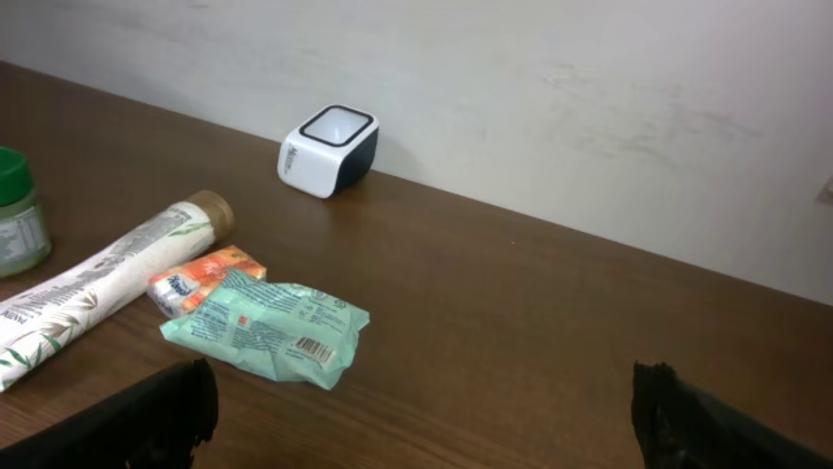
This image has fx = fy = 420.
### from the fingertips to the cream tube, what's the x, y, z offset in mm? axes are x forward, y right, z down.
[172, -233, 17]

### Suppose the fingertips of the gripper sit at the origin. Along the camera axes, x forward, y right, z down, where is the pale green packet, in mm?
[195, -93, 30]

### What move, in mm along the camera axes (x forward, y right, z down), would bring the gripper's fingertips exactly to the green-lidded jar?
[225, -297, -30]

